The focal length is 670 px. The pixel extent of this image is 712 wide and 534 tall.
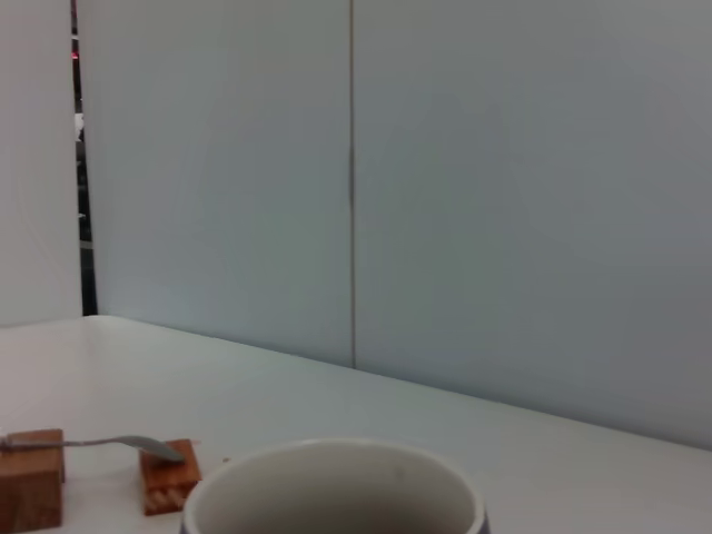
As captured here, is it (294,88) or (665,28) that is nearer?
(665,28)

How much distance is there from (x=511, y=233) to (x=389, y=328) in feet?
0.47

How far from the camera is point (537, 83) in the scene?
1.602 ft

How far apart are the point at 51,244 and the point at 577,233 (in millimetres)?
591

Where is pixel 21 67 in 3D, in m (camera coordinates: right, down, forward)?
(-0.365, -0.215, 0.727)

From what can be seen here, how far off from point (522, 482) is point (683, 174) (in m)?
0.22

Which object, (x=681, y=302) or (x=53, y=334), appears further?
(x=53, y=334)

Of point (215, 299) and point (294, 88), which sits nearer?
point (294, 88)

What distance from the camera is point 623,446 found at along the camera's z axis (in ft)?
1.45

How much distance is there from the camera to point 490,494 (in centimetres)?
36.9

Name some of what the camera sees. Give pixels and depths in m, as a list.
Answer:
- spoon [147, 445]: 0.361 m

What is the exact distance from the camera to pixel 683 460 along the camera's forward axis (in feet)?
1.39

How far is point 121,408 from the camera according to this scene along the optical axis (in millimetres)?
496

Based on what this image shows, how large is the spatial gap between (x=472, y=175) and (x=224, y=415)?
0.854 ft

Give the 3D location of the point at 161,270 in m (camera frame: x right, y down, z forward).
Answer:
(-0.227, 0.003, 0.762)

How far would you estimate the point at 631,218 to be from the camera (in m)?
0.46

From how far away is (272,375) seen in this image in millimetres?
587

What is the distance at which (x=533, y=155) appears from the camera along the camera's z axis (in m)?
0.50
